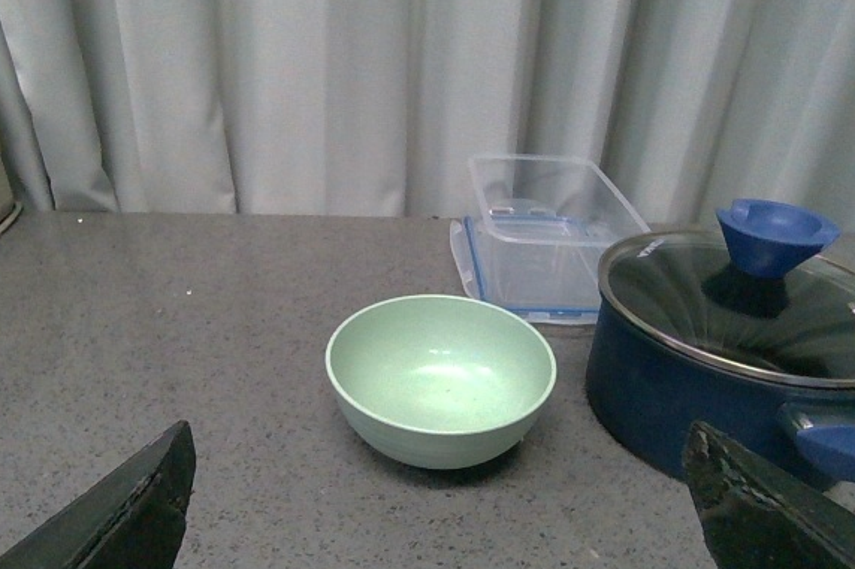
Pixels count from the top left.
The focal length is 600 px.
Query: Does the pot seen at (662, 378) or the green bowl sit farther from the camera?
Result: green bowl
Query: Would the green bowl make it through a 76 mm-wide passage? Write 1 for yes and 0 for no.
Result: 0
